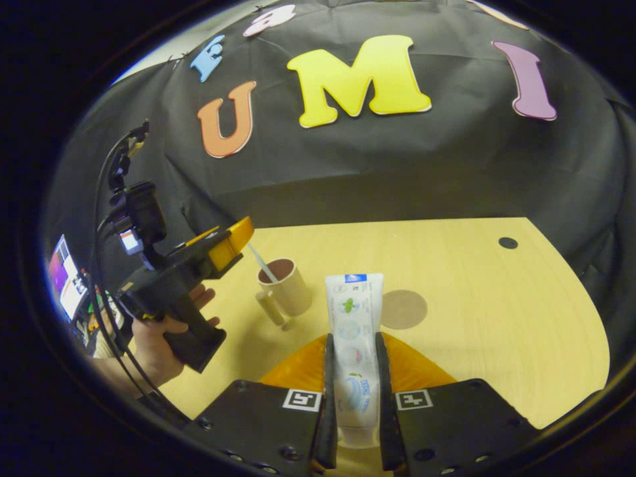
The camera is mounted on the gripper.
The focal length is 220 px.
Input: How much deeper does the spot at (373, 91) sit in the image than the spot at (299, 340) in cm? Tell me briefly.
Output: 9 cm more distance.
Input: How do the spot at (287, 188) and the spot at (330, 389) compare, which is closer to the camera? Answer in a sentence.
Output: The spot at (330, 389) is nearer.
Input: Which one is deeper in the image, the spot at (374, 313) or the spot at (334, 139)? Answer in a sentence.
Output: The farther one is the spot at (334, 139).
